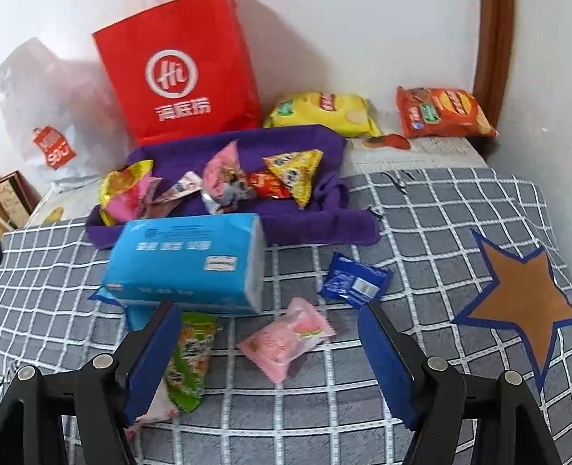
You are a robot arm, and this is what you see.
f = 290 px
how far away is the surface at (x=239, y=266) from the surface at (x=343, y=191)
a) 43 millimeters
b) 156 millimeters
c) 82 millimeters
b) 156 millimeters

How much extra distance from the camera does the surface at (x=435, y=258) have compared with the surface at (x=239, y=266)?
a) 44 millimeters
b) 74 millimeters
a) 44 millimeters

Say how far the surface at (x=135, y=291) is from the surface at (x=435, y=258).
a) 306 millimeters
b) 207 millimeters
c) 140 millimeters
a) 306 millimeters

